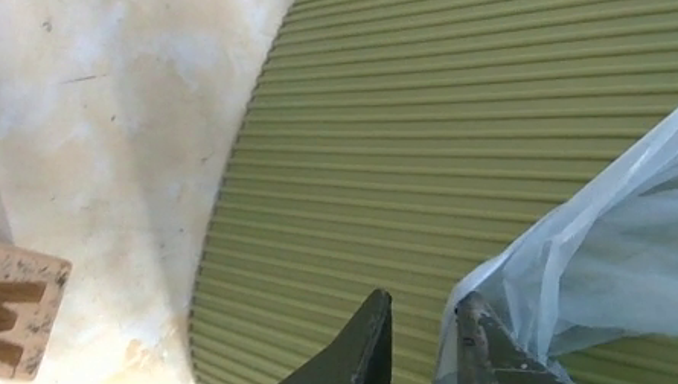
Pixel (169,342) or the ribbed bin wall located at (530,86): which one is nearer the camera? Checking pixel (169,342) against the ribbed bin wall located at (530,86), the one with less depth is the ribbed bin wall located at (530,86).
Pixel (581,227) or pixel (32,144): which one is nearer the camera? Checking pixel (581,227) against pixel (32,144), the one with less depth is pixel (581,227).
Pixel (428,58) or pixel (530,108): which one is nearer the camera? Checking pixel (428,58) against pixel (530,108), the one with less depth is pixel (530,108).
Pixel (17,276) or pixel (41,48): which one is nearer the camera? Checking pixel (17,276) against pixel (41,48), the one with less depth is pixel (17,276).
